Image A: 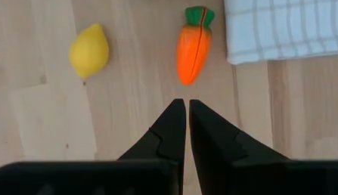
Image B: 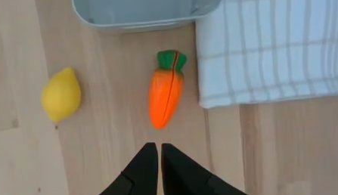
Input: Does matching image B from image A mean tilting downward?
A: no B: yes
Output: A
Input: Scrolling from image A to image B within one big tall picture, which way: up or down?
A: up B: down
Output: A
